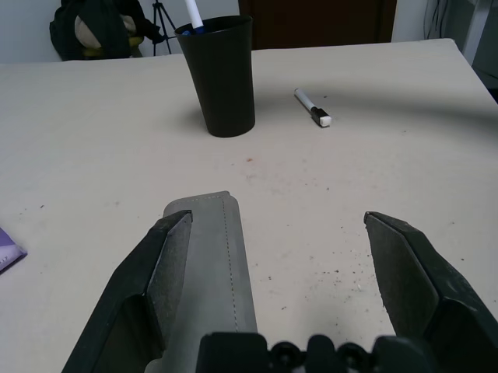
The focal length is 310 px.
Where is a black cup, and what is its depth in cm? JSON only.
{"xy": [219, 76], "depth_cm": 30.6}
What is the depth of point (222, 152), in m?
0.331
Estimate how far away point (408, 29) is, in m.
1.910
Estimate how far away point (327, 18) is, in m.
1.795
